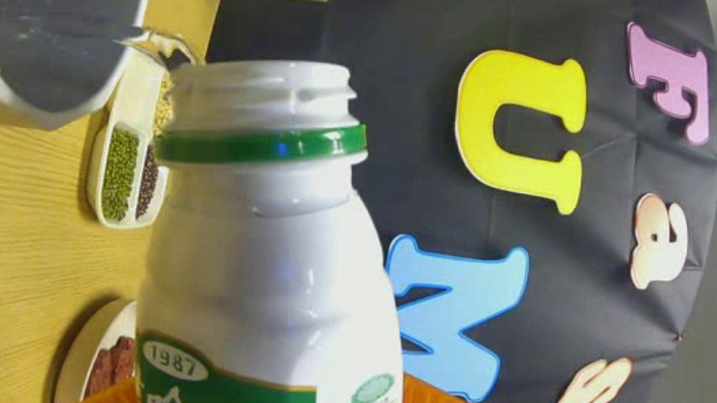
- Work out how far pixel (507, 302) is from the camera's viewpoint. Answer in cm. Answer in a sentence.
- The distance between the lens and pixel (507, 302) is 80.8 cm.
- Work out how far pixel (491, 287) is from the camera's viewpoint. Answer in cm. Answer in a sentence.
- The distance between the lens and pixel (491, 287) is 79.9 cm.
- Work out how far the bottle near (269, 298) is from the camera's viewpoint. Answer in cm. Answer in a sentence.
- The distance between the lens and the bottle near (269, 298) is 7.2 cm.
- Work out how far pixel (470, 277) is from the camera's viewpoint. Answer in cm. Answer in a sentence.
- The distance between the lens and pixel (470, 277) is 78.8 cm.
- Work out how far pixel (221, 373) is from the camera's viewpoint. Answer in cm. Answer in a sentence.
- The distance between the lens and pixel (221, 373) is 7.0 cm.
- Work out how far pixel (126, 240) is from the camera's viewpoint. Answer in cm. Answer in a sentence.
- The distance between the lens and pixel (126, 240) is 44.7 cm.
